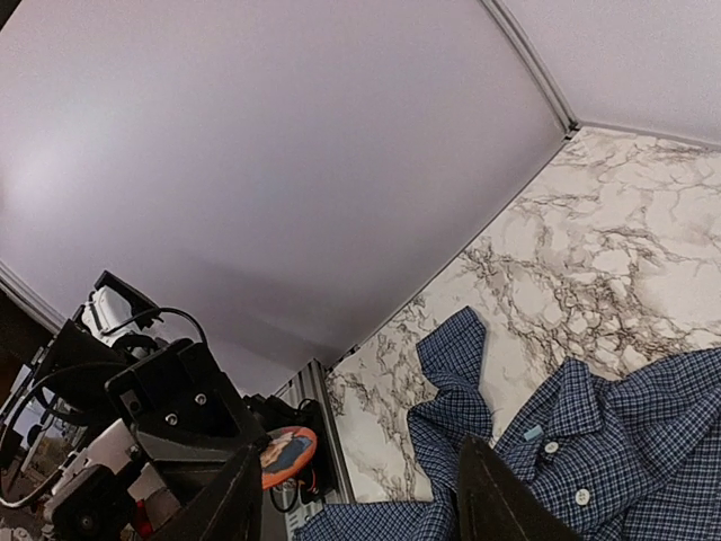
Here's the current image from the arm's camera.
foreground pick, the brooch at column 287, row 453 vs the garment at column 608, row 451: The brooch
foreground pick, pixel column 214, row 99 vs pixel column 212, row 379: Pixel column 212, row 379
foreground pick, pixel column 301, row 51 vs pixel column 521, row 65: Pixel column 301, row 51
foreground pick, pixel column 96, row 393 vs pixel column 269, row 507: Pixel column 96, row 393
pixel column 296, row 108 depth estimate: 59.5 cm
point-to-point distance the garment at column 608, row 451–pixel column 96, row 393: 39.1 cm
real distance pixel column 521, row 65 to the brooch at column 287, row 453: 77.5 cm
